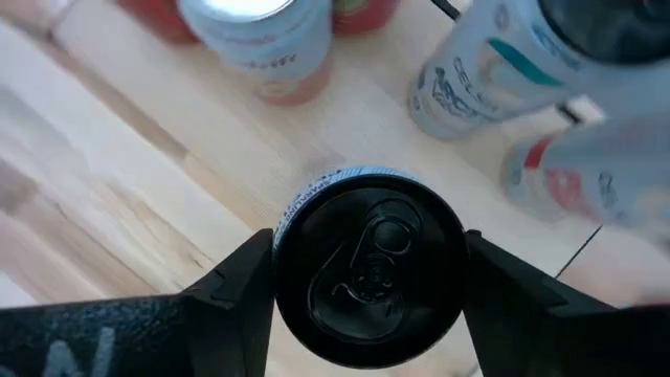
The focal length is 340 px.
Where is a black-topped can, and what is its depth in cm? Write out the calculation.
Position in the image: (371, 247)
Edge pixels: (274, 267), (466, 267)
Size in the image = 466 - 274 = 192 px
Physical size ≈ 5.3 cm
Distance from the camera = focal length · physical size / size in the image = 340 · 5.3 / 192 = 9.4 cm
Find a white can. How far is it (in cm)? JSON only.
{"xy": [268, 36], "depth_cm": 13.3}
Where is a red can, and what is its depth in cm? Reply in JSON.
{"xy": [361, 16], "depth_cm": 20.3}
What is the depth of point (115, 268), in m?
0.298
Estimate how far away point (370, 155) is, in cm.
24.4
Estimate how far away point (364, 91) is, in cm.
24.2
